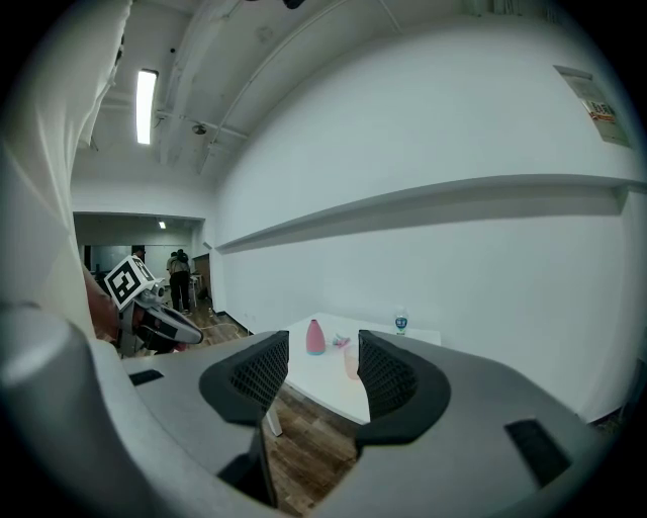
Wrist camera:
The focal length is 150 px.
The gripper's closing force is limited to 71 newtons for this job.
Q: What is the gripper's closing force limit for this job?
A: The closing force limit is 71 newtons.
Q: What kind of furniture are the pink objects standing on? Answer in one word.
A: Table
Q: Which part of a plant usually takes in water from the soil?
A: The roots
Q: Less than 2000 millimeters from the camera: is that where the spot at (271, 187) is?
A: Yep
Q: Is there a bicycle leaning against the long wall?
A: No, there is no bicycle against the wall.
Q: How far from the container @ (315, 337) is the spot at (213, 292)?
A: About 3453 millimeters
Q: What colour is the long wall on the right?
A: The long wall is white.
